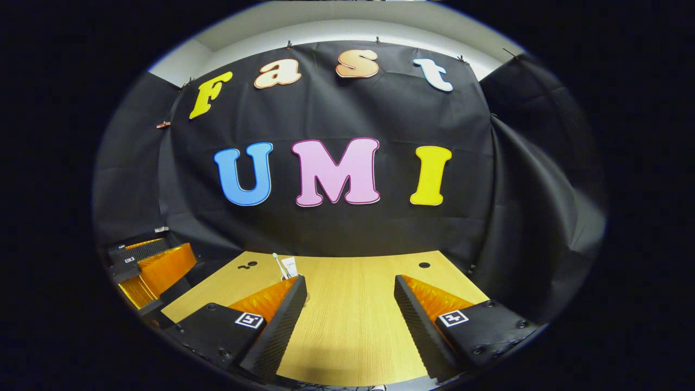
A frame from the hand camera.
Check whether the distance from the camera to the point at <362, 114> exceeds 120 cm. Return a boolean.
false
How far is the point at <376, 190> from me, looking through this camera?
70.4 cm
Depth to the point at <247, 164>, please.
67.5 cm
